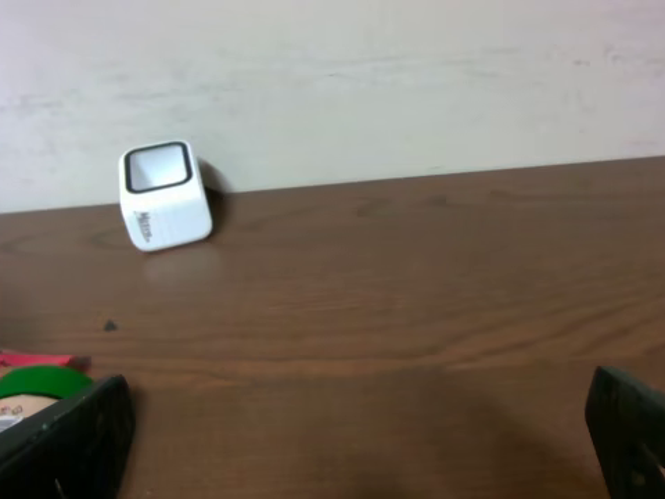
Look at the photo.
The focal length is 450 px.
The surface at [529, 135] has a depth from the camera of 56 centimeters.
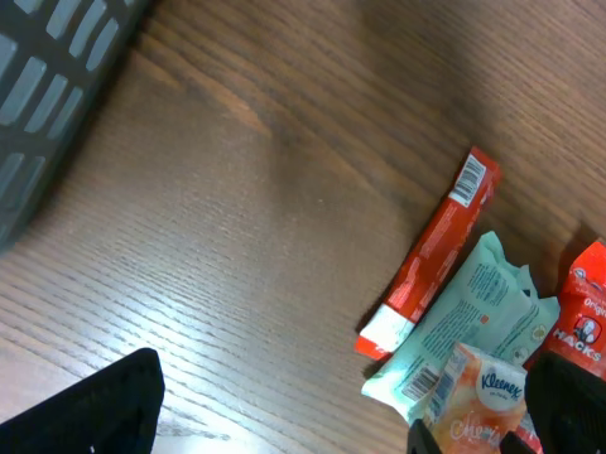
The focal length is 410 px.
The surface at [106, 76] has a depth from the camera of 25 centimeters.
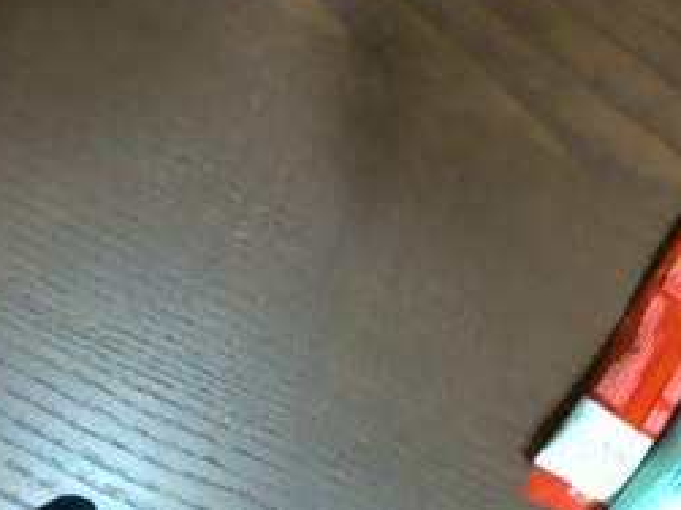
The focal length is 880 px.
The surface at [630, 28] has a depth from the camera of 26 centimeters.
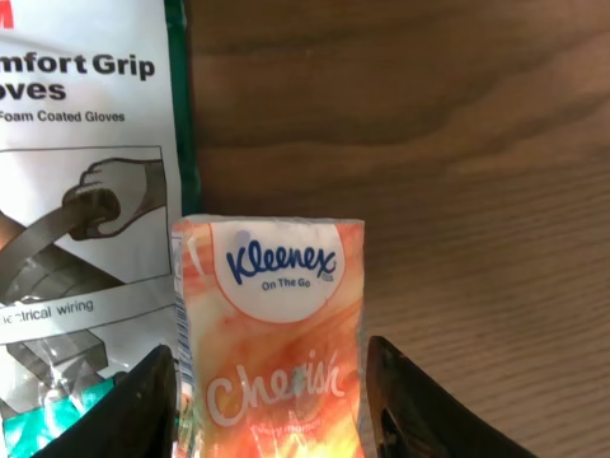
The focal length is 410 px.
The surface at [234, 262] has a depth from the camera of 10 centimeters.
